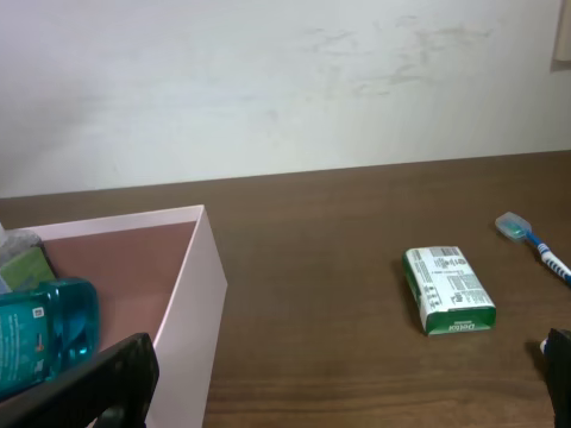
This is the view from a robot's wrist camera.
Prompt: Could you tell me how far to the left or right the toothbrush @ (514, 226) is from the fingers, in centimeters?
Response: Looks like 19 centimeters to the right.

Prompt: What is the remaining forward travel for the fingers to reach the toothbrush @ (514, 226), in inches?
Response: Close to 12 inches.

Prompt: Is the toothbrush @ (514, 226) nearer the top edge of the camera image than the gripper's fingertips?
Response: Yes.

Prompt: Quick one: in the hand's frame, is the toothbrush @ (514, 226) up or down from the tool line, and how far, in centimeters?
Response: Move 12 centimeters down.

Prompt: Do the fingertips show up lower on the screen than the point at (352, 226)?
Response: Yes.

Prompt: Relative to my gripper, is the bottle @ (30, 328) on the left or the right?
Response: Pretty sure it's left.

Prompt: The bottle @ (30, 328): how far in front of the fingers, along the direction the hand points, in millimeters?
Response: Looks like 135 millimeters.

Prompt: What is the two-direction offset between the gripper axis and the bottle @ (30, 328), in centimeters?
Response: The gripper should go 22 centimeters to the left and 11 centimeters down.

